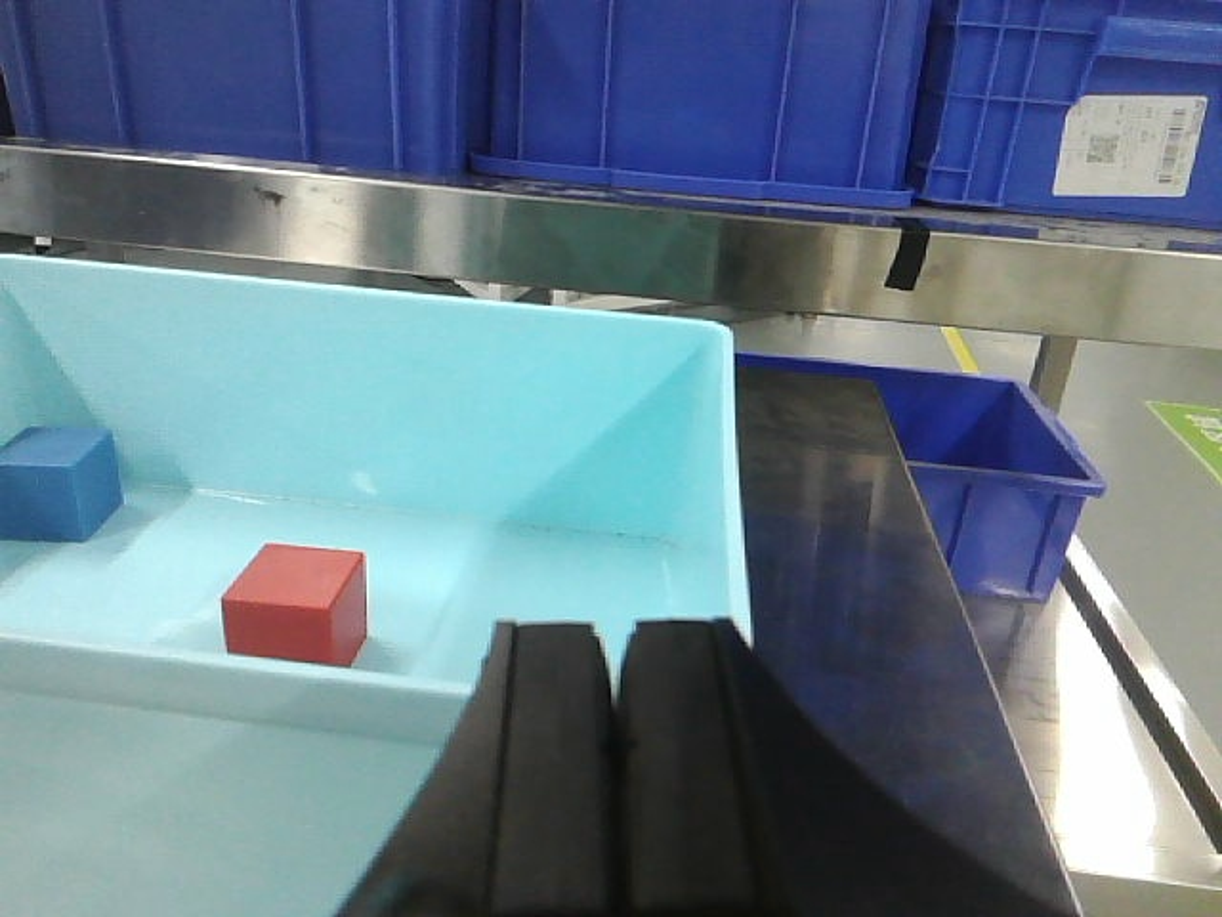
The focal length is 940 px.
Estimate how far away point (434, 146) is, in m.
0.663
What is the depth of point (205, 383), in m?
0.406
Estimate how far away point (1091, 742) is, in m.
0.931
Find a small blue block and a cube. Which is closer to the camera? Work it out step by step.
Small blue block: pixel (56, 484), depth ≈ 36.9 cm
Cube: pixel (293, 604), depth ≈ 29.3 cm
Comparison: 29.3 < 36.9
Answer: cube
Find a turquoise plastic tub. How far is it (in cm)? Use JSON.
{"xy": [575, 411], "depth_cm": 39.4}
